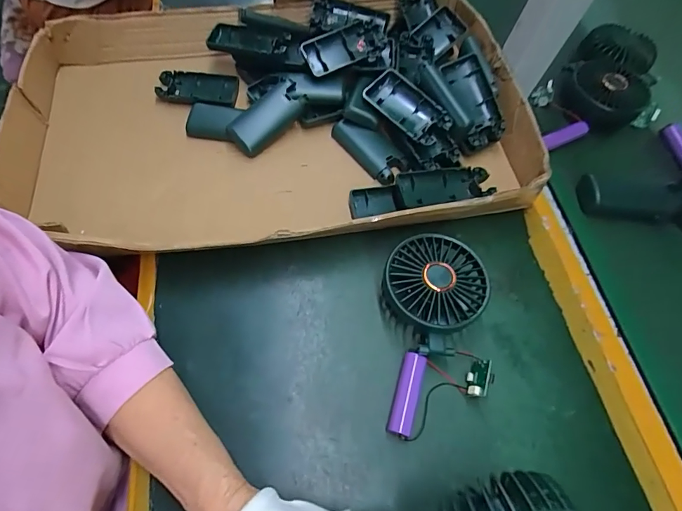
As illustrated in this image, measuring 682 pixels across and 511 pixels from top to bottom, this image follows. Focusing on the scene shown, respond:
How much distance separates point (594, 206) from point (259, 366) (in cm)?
38.1

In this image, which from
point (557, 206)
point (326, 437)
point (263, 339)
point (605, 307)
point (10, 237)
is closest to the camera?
point (10, 237)

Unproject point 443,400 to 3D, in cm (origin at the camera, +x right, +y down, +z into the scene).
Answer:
(8.5, 12.2, 36.1)

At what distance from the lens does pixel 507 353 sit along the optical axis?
386mm

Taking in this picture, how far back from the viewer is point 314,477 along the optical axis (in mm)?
322

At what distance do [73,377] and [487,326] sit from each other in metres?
0.337

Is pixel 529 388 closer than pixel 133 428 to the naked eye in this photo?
No

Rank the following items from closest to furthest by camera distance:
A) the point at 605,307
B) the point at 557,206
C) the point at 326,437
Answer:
the point at 326,437
the point at 605,307
the point at 557,206

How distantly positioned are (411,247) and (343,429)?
0.166 m

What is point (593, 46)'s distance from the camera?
1.833ft

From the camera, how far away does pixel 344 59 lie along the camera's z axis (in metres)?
0.479

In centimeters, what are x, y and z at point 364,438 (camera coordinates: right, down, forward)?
(1.8, 14.8, 33.9)

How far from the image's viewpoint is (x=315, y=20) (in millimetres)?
487

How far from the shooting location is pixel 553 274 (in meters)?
0.423

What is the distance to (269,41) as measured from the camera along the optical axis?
0.488m

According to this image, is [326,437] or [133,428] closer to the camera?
[133,428]

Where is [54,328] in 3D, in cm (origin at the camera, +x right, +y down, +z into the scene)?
(-19.7, 5.0, 26.8)

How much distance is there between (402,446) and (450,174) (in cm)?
26.0

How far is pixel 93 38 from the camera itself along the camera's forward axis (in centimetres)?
47.3

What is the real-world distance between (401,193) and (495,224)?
10.2cm

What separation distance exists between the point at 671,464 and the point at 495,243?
22.1 cm

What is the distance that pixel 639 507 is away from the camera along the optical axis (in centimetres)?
33.8

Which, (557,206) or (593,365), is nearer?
(593,365)
